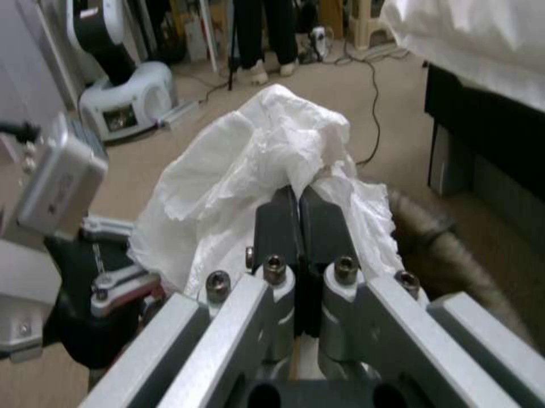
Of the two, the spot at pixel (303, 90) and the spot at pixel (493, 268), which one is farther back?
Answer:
The spot at pixel (303, 90)
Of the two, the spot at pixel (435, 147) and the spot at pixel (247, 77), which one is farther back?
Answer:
The spot at pixel (247, 77)
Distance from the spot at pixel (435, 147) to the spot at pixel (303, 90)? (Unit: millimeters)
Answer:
942 mm
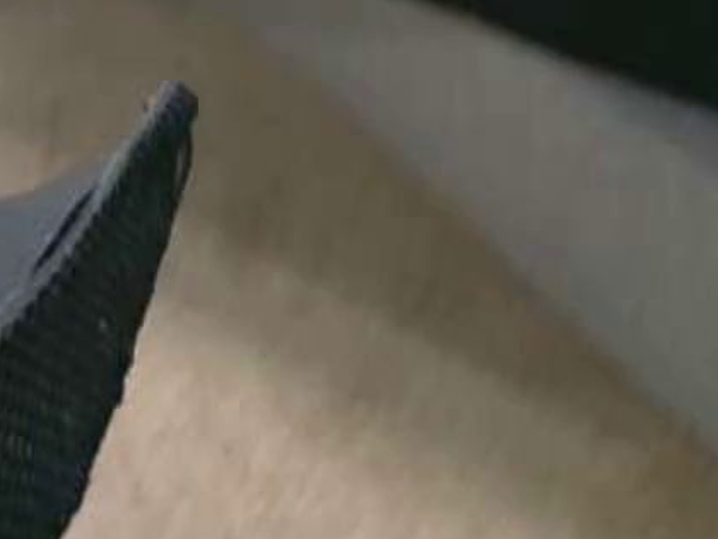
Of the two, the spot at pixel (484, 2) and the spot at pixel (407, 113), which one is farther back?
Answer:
The spot at pixel (407, 113)
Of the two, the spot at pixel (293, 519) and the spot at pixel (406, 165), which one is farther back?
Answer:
The spot at pixel (406, 165)
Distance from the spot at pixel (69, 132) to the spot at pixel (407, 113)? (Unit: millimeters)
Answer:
312 mm
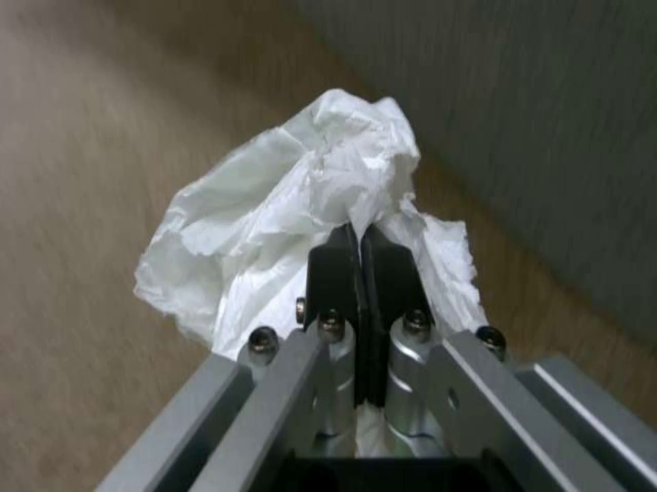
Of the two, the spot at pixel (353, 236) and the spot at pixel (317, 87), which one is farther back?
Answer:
The spot at pixel (317, 87)
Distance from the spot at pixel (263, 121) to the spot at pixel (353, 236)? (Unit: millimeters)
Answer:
259 mm
